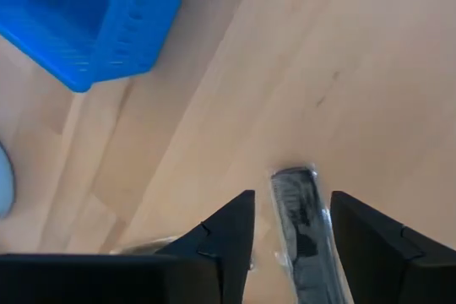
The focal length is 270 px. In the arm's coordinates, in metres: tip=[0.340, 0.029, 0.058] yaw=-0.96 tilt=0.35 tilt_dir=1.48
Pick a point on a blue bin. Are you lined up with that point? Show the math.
Blue bin: at (111, 40)
Going straight down, the gripper lands at: (311, 172)
Offset right in the image ≈ -0.098 m
Offset up in the image ≈ 0.074 m
Image right, in the arm's axes = (cos(yaw), sin(yaw)) = (cos(-0.96), sin(-0.96)) = (0.574, -0.819)
Image up, in the arm's axes = (-sin(yaw), cos(yaw)) = (0.819, 0.574)
Move = offset right × image right + offset up × image up = -0.098 × (0.574, -0.819) + 0.074 × (0.819, 0.574) = (0.004, 0.123) m
New position = tip + move = (0.340, 0.029) + (0.004, 0.123) = (0.344, 0.152) m
Length of the move = √(0.004² + 0.123²) = 0.123 m
Lined up (within 0.02 m)? 0.123 ≥ 0.02, so no
